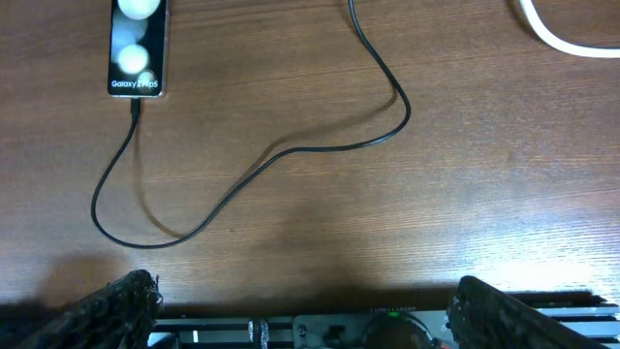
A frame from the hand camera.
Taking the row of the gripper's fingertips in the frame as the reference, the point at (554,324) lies below it.
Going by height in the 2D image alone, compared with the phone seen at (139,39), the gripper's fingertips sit lower.
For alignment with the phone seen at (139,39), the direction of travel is left.
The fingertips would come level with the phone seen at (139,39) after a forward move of 32.4 cm.
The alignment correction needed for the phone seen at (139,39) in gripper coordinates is 19.9 cm left and 6.3 cm up.
